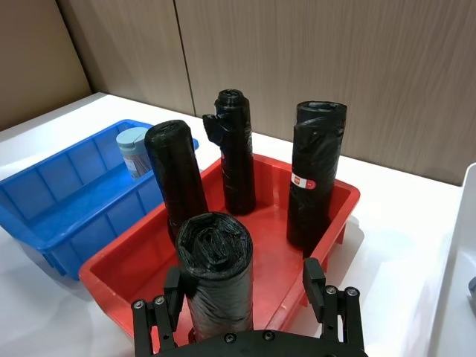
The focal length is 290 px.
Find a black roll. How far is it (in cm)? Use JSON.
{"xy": [215, 260], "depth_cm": 15.2}
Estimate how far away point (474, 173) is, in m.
0.262
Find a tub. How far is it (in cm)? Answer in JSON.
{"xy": [133, 148], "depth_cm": 41.9}
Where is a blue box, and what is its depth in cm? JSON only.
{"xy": [53, 216], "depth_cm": 42.5}
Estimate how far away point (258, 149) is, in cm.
53.5
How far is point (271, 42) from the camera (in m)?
0.461
